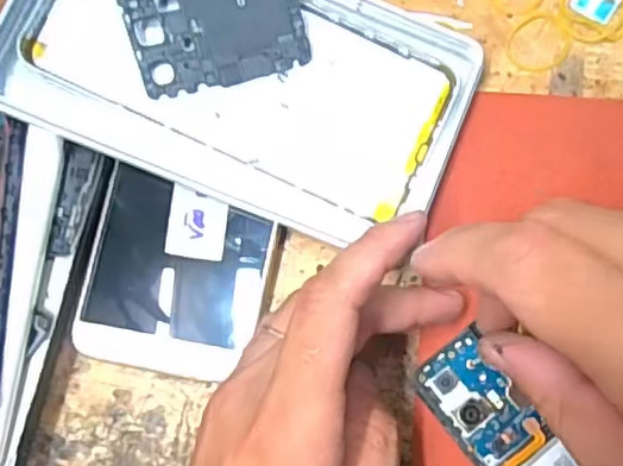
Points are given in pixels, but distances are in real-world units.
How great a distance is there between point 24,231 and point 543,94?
8.78 inches

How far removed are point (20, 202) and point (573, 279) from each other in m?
0.230

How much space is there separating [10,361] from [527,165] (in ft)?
0.732

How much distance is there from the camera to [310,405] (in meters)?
0.214

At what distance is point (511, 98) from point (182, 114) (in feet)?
0.450

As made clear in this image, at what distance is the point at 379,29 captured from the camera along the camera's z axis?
305 mm

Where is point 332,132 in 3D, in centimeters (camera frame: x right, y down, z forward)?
(1.0, -4.1, 30.1)

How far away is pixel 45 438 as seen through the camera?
11.72 inches

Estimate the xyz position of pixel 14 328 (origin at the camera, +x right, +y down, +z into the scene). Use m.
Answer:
(-0.115, 0.039, 0.296)

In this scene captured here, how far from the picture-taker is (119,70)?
302mm

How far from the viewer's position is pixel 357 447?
9.42 inches

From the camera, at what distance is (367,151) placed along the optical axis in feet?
0.983

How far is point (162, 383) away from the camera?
0.981ft

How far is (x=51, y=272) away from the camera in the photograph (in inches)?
12.12

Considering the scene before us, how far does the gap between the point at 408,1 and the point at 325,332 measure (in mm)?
171

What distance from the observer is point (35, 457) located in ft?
0.972

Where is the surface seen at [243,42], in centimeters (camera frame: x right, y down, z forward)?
(-2.6, -7.6, 30.2)

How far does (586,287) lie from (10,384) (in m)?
0.232
